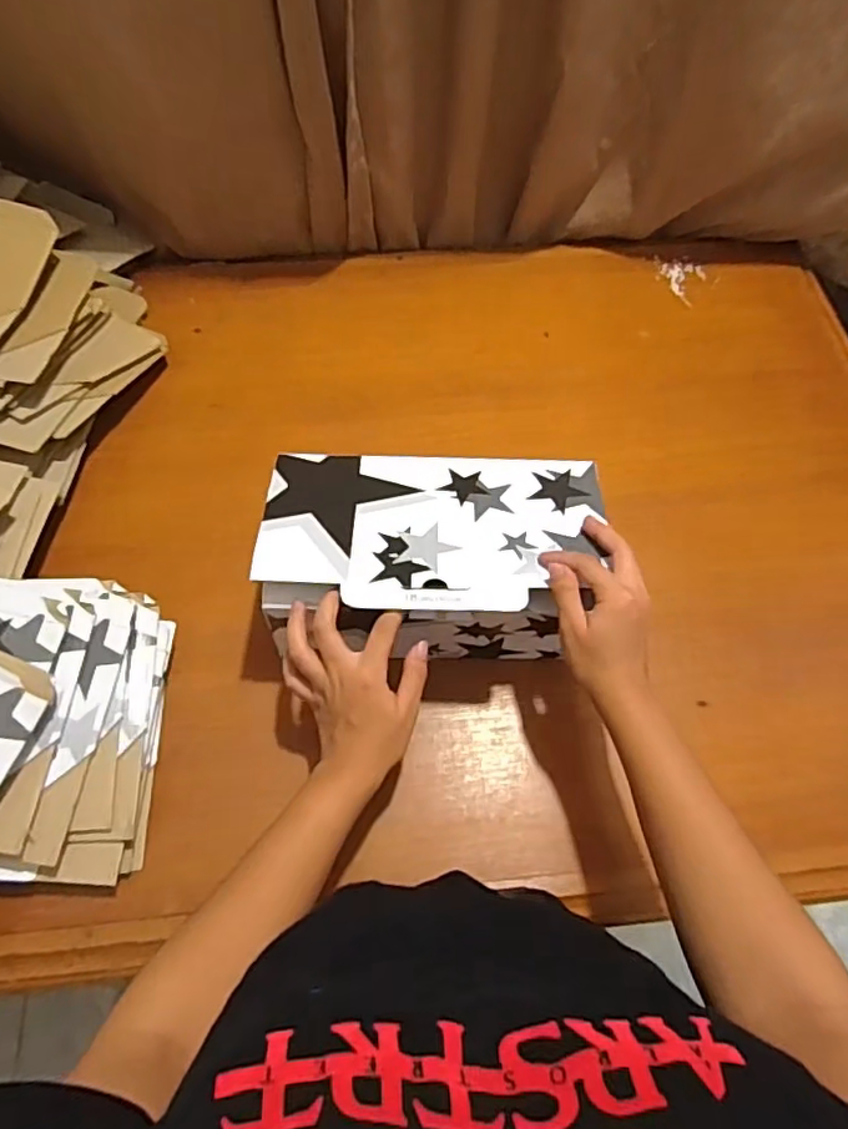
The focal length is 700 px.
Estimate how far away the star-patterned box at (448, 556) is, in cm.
60.2
